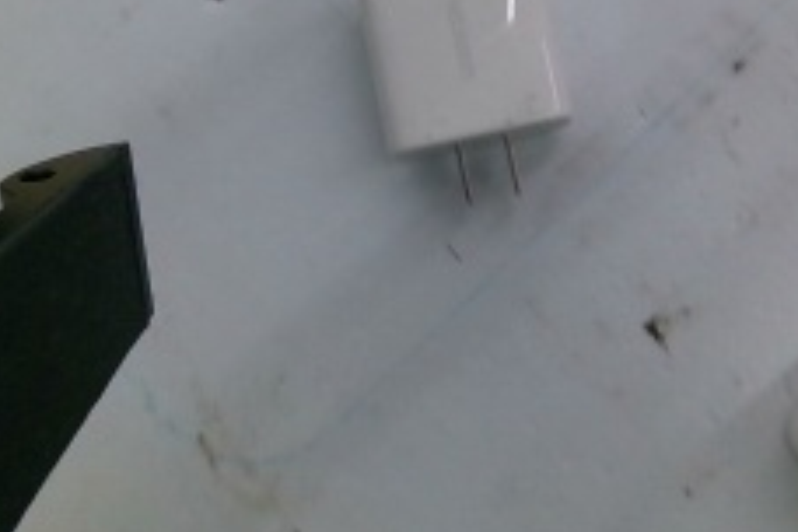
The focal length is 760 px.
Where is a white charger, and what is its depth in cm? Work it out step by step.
Location: (470, 85)
Edges: (379, 92), (554, 55)
Span in pixels = sqrt((554 - 379)**2 + (92 - 55)**2) = 179 px
True span ~ 4.4 cm
Distance from the camera = focal length * true span / span in pixels = 760 * 4.4 / 179 = 18.7 cm
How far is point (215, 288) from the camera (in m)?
0.210
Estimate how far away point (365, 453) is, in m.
0.203
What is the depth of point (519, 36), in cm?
18.7
